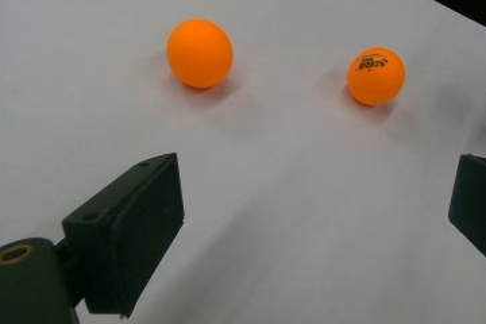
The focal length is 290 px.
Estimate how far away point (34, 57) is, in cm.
17.6
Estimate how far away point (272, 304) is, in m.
0.132
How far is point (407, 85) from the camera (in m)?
0.251
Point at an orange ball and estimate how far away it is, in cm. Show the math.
Pixel: (197, 50)
Edges: (176, 76), (222, 30)
Span in the image = sqrt((222 - 176)^2 + (76 - 30)^2) = 65 px
Real span: about 3.9 cm
Distance from the camera = focal length * real span / span in the image = 290 * 3.9 / 65 = 17.4 cm
